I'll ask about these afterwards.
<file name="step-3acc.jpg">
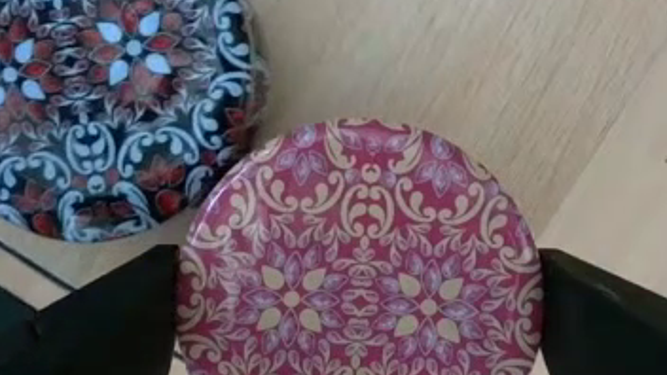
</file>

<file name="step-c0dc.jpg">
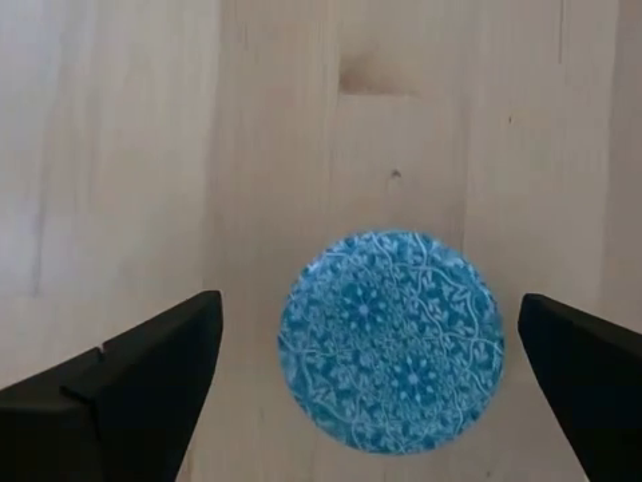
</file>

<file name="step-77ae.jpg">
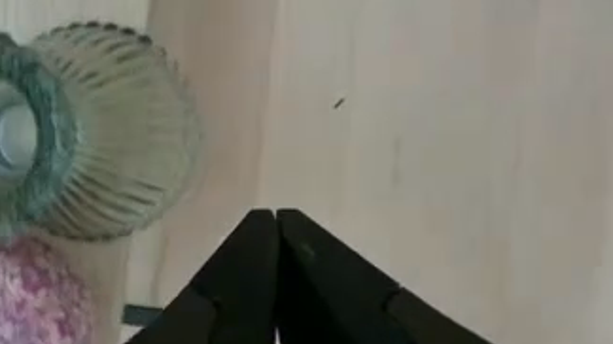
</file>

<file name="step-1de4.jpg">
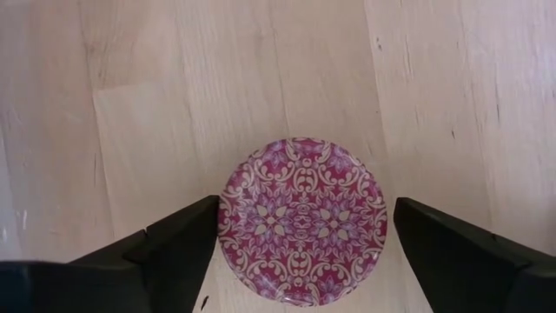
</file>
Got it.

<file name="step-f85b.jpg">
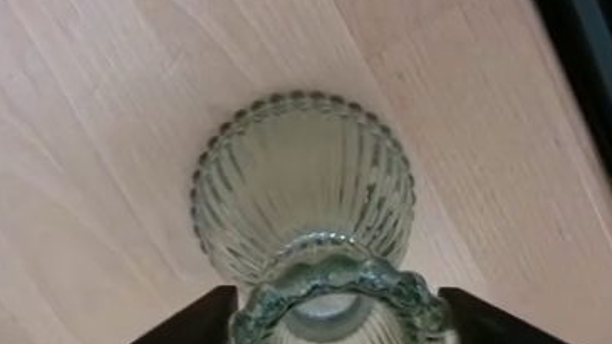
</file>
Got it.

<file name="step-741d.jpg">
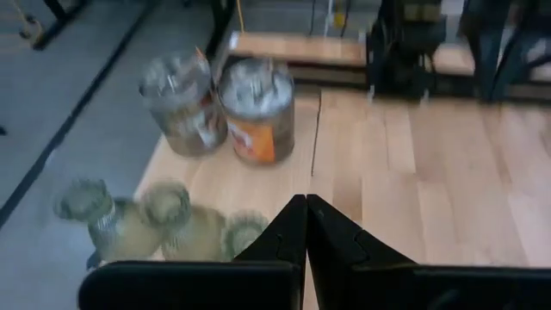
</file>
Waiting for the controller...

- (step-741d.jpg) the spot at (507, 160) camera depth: 49.4 centimeters.
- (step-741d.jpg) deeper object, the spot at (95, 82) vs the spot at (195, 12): The spot at (195, 12).
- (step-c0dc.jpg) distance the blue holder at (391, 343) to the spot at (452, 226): 5.5 centimeters.
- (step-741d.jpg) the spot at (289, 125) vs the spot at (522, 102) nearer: The spot at (289, 125).
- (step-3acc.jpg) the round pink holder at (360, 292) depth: 10.4 centimeters.
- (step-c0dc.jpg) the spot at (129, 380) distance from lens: 6.7 centimeters.
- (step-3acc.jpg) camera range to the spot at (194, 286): 10.4 centimeters.
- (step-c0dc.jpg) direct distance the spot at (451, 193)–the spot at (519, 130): 3.2 centimeters.
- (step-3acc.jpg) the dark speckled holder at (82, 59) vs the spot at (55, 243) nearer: The dark speckled holder at (82, 59).
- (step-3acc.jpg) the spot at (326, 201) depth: 10.4 centimeters.
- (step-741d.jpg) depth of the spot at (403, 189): 46.9 centimeters.
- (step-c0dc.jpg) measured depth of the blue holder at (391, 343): 11.6 centimeters.
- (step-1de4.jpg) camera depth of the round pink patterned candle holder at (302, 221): 10.6 centimeters.
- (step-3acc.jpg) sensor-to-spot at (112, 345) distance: 7.5 centimeters.
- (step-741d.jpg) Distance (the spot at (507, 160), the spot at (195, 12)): 249.5 centimeters.
